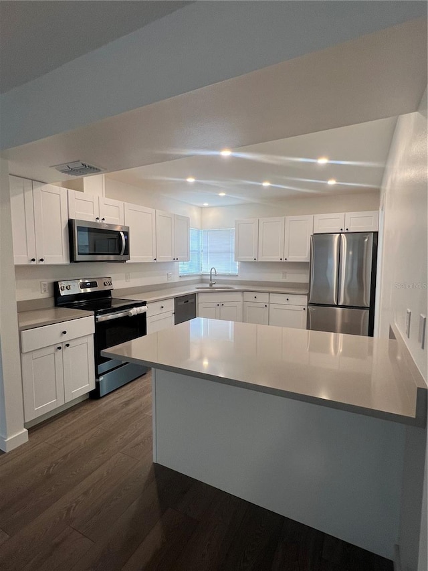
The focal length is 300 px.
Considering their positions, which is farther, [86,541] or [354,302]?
[354,302]

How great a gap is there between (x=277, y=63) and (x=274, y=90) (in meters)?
0.17

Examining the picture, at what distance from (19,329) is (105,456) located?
1.15m

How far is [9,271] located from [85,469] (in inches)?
59.5

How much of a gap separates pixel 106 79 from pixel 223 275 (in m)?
4.55

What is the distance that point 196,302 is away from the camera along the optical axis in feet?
15.9

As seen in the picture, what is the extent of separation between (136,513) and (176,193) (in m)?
4.12

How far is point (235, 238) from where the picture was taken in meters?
5.35

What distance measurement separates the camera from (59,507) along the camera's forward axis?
1.72 m

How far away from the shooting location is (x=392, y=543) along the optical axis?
1402 mm

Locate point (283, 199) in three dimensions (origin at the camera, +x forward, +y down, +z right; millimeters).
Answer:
(5117, -1489, 1206)

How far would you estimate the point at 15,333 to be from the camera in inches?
88.0

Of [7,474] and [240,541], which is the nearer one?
[240,541]

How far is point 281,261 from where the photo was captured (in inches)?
198

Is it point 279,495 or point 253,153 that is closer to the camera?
point 279,495

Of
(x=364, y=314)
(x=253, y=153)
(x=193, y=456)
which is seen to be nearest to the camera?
(x=193, y=456)

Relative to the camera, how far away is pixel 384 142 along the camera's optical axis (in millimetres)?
2592

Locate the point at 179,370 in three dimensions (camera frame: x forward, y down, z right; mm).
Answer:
(1361, 390, -158)

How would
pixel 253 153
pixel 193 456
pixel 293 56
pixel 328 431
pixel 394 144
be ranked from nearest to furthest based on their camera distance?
pixel 293 56 → pixel 328 431 → pixel 193 456 → pixel 394 144 → pixel 253 153

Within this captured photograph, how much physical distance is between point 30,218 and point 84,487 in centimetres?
212

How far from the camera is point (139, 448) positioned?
2.23m

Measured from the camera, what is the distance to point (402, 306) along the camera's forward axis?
1.53m

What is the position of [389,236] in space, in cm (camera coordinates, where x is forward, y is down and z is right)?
(236, -39, 140)
